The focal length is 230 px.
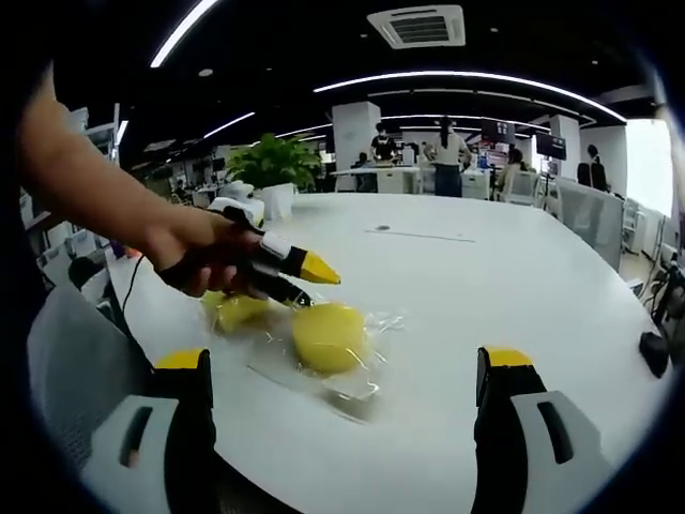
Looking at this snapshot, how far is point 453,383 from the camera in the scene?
0.176 metres

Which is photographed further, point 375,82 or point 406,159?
point 406,159

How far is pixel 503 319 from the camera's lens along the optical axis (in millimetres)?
241

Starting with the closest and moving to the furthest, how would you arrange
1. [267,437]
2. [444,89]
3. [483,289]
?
[267,437] < [483,289] < [444,89]

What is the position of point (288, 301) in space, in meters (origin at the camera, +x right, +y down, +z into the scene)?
(-0.068, 0.060, 0.265)

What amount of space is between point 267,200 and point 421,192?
275.8 cm

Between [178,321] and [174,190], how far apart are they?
252.22 inches

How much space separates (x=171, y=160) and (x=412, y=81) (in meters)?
6.348

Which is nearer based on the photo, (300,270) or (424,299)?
(300,270)

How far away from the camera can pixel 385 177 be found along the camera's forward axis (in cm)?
315.4

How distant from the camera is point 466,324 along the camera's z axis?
0.820 ft

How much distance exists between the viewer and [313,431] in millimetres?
148

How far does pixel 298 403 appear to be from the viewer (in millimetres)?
177

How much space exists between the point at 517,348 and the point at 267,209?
0.844m

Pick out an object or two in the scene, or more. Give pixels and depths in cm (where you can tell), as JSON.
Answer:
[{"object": "potted plant", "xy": [276, 166], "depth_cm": 73.3}, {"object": "clear plastic bag", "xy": [369, 386]}, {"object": "round yellow silicone block", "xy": [326, 337], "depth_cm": 21.2}, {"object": "white table", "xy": [482, 278], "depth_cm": 34.0}]

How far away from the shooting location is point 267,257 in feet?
0.787

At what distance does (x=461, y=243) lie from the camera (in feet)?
1.589

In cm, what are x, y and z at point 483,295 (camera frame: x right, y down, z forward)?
(21.7, 6.6, 30.0)
